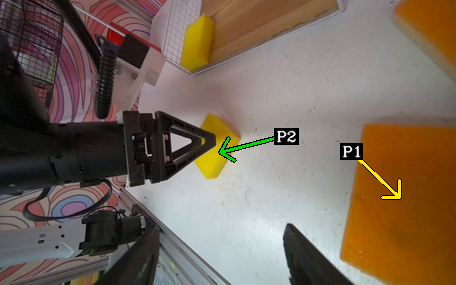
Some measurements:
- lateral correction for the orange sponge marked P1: right
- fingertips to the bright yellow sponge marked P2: 16.9 cm
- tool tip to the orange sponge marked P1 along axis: 2.7 cm
